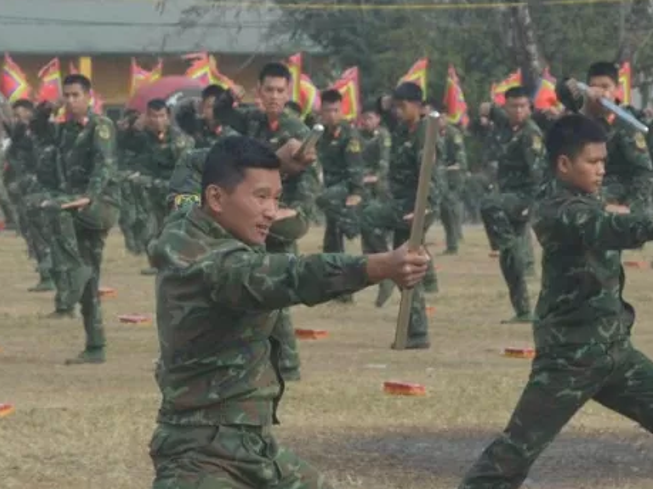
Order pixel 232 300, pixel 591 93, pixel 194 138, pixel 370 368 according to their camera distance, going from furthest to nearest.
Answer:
1. pixel 194 138
2. pixel 370 368
3. pixel 591 93
4. pixel 232 300

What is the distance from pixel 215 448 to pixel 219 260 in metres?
0.61

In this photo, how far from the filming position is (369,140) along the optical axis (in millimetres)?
25225

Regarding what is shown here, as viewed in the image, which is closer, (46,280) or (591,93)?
(591,93)

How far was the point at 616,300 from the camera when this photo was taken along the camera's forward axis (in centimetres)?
938

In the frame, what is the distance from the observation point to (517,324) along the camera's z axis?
20.1m

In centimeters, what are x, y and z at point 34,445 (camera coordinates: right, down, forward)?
(-169, 117, 1299)

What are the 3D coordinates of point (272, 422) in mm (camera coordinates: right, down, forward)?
(-168, 555, 6920)

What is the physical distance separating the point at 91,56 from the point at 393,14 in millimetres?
12192

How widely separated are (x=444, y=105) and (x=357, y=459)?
25.7 meters

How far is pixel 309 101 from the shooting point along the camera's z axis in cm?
3367

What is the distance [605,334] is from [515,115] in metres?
9.53

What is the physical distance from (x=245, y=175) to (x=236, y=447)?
82 cm

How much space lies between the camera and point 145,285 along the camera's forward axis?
25590 mm

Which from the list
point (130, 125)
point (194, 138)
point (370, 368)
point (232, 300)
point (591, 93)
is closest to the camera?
point (232, 300)

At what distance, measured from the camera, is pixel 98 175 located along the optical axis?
56.9ft

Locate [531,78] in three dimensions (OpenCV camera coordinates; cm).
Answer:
(384, -310, 4147)

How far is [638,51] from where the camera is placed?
42.0 metres

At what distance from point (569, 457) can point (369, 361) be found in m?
4.86

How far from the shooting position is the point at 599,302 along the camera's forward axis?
9296 millimetres

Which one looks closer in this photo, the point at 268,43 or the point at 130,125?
the point at 130,125

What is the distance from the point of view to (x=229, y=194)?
21.5ft

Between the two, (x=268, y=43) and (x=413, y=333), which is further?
(x=268, y=43)
